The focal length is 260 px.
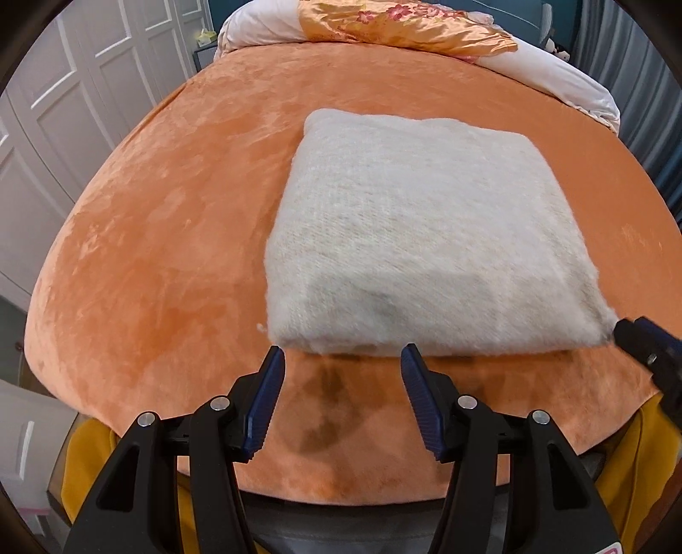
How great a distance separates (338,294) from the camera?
118 millimetres

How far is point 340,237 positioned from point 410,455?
13.5cm

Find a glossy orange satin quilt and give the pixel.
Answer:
[396, 21]

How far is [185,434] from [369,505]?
0.412ft

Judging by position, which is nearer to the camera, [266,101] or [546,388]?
[546,388]

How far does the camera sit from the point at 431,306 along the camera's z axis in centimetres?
11.7

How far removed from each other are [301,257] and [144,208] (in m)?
0.246

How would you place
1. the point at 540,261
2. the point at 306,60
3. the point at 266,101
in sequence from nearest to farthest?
the point at 540,261 → the point at 266,101 → the point at 306,60

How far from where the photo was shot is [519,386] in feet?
0.489

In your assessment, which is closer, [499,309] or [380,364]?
[499,309]

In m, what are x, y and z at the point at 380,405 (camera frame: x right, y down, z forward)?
(0.024, 0.073, 0.149)

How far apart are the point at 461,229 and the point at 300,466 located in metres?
0.164

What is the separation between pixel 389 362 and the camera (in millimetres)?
161

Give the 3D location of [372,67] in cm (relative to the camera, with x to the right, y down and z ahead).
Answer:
(6.7, -48.8, 43.4)

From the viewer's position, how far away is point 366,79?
38.5cm

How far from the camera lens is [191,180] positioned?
0.248 m

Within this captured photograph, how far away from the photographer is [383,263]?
119 millimetres

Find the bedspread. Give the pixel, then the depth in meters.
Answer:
(149, 255), 0.200 meters

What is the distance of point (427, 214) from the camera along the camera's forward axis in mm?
127
